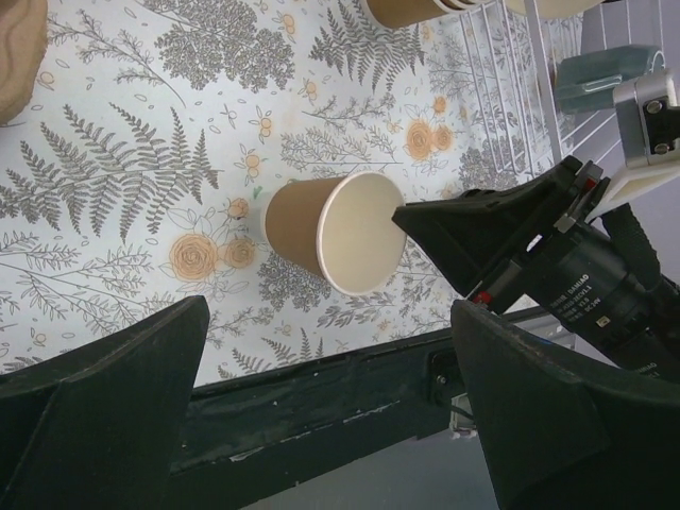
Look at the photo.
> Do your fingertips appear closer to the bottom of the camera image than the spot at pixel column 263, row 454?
No.
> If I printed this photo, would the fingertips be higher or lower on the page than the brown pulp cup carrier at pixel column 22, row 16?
The fingertips are lower in the photo.
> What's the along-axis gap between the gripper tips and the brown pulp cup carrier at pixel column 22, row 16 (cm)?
15.1 cm more.
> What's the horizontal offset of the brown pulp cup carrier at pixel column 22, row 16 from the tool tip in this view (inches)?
Around 6.3 in to the left.
